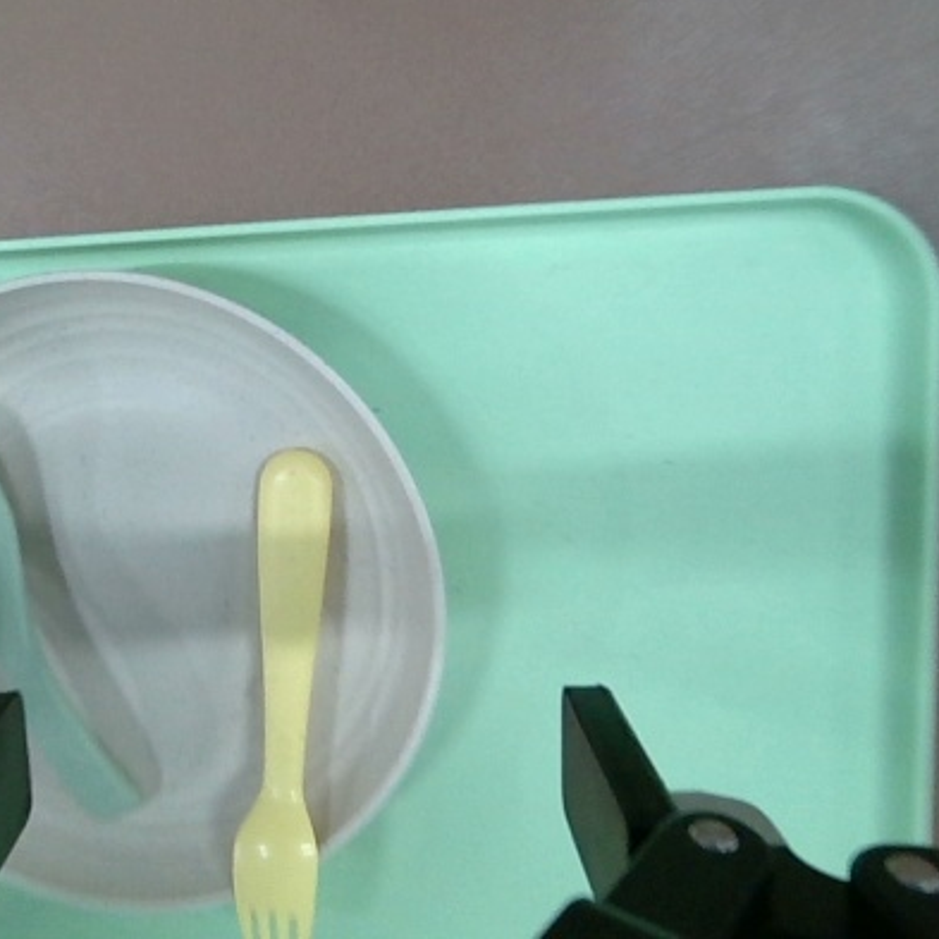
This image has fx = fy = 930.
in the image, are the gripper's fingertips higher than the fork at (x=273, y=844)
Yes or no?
yes
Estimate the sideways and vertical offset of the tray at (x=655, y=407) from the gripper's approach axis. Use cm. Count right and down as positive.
+10.0, -3.6
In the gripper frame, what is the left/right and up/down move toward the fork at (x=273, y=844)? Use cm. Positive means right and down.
-1.4, +9.7
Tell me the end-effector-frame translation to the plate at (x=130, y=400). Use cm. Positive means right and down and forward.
-5.8, -3.6, +12.8
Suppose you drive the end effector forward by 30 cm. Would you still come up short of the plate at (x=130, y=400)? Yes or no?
no
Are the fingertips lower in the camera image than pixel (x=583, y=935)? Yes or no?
no
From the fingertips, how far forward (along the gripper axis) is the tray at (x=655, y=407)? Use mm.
111
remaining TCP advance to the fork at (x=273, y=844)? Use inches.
4.1
